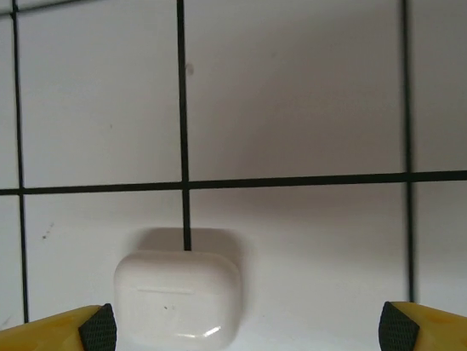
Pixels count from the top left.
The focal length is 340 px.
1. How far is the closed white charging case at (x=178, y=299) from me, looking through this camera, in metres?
about 0.146 metres
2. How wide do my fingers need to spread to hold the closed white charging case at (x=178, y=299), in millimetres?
about 59 millimetres
